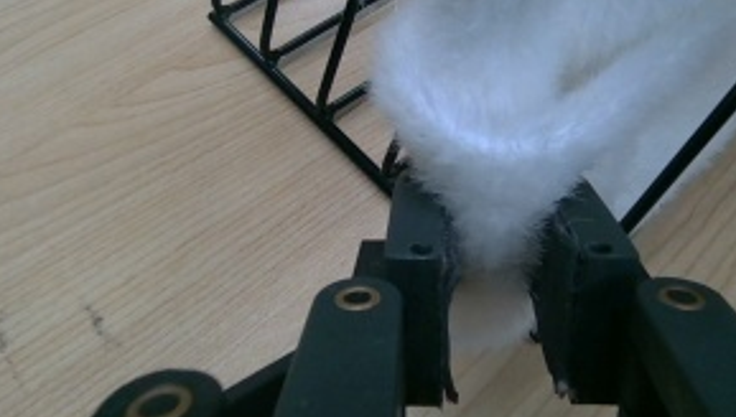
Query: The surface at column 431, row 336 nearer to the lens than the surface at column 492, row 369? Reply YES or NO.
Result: YES
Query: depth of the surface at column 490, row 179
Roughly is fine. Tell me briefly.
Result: Estimated at 9 centimetres.
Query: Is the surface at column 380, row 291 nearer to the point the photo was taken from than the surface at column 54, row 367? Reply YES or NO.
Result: YES
